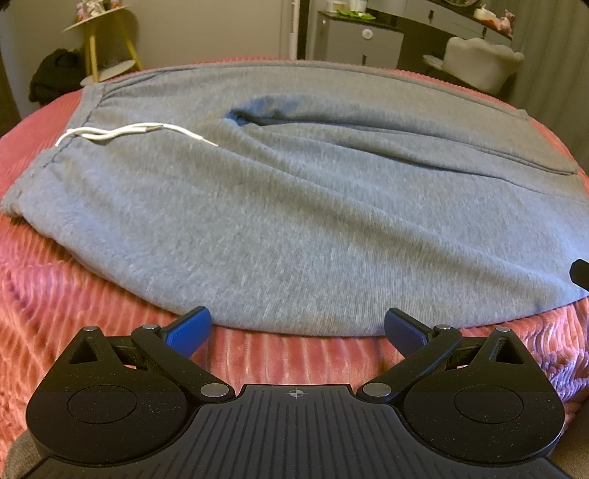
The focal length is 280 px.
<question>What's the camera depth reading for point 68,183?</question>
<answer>I'd say 20.4 cm.</answer>
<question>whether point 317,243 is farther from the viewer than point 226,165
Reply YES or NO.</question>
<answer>NO</answer>
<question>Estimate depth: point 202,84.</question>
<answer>Somewhere near 31.5 cm.</answer>
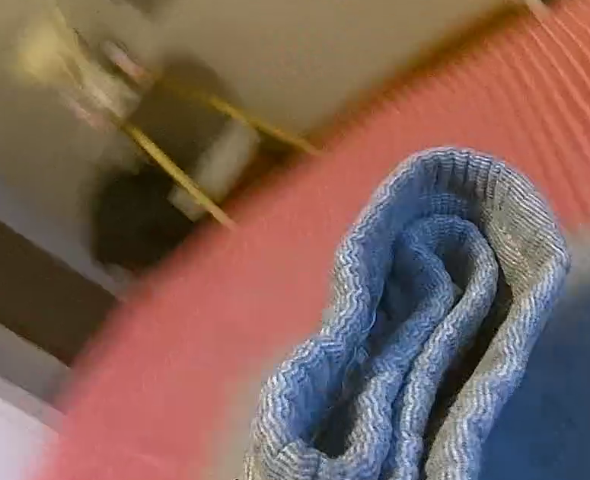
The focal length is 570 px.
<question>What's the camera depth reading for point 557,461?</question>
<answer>I'd say 17.3 cm.</answer>
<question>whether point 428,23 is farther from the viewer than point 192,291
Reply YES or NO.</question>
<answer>YES</answer>
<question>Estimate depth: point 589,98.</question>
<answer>Somewhere near 33.4 cm.</answer>
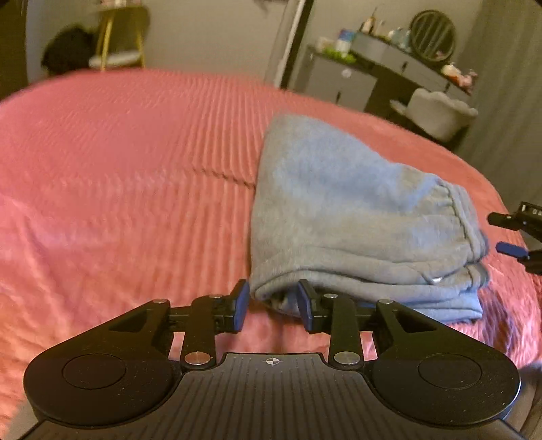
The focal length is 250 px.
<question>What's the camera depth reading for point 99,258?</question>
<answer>I'd say 19.8 cm.</answer>
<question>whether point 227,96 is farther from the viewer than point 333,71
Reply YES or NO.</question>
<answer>NO</answer>
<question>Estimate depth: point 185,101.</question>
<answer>Somewhere near 42.8 cm.</answer>
